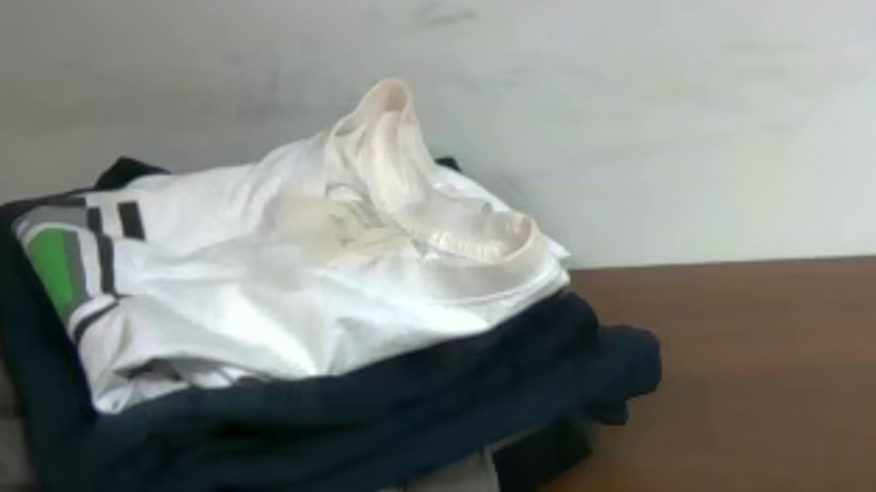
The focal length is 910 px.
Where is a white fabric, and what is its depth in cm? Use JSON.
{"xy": [329, 257], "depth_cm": 41.6}
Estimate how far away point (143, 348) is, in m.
0.363
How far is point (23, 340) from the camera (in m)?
0.396
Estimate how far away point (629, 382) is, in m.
0.408
